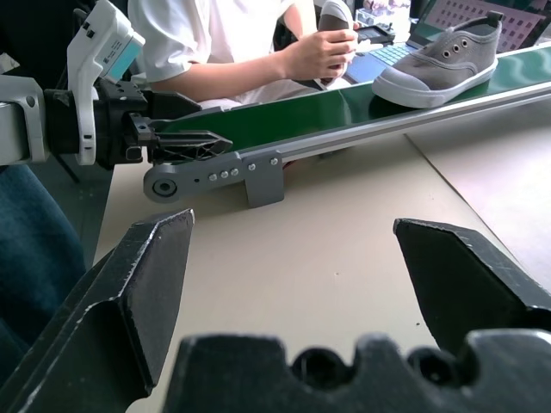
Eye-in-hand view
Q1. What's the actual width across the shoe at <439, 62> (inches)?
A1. The shoe at <439, 62>: about 2.3 inches.

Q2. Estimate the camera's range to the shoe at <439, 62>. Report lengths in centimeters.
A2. The depth is 32.9 centimeters.

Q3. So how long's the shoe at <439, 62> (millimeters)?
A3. It comes to about 130 millimeters.

